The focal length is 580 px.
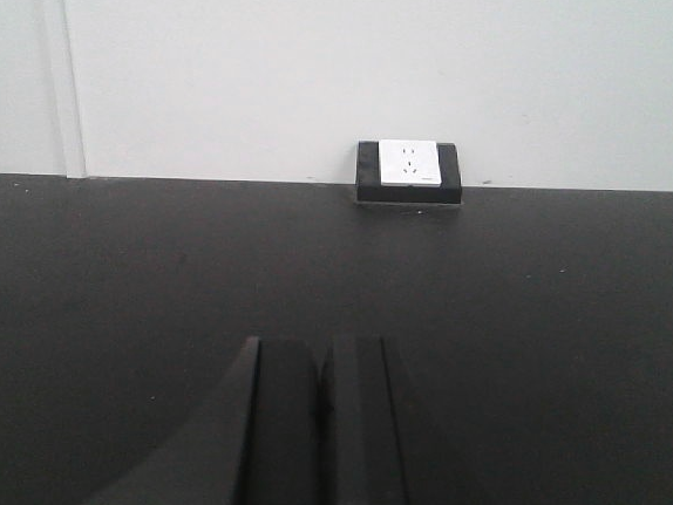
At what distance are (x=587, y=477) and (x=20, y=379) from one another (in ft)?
1.24

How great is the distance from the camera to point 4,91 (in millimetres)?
825

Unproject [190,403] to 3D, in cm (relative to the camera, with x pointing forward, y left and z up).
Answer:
(39.6, 9.9, -10.2)

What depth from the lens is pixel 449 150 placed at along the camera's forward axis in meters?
0.84

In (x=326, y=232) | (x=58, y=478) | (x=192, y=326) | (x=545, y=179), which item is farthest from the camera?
(x=545, y=179)

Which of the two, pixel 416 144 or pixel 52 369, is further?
pixel 416 144

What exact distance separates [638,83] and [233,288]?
64.9 centimetres

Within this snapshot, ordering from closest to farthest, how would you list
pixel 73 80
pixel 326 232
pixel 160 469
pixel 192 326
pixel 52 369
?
pixel 160 469 < pixel 52 369 < pixel 192 326 < pixel 326 232 < pixel 73 80

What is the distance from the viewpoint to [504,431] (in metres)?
0.38

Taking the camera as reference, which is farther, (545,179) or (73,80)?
(545,179)

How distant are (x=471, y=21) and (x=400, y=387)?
78.8 cm

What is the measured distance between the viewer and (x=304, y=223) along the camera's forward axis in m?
0.72

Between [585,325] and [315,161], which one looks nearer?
[585,325]

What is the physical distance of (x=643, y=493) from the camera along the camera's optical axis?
0.34m

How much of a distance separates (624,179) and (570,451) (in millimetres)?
635

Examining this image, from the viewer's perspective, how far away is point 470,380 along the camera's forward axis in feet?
1.42

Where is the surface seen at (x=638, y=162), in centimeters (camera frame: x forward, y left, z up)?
(87.5, -44.7, 13.5)

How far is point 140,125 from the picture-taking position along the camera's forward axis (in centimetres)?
84.7

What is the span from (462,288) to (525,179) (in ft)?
1.26

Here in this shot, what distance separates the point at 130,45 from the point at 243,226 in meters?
0.33

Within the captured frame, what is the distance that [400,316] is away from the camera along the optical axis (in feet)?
1.69

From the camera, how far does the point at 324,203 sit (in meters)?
0.79

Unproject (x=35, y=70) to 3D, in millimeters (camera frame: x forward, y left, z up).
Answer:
(813, 429, 259)
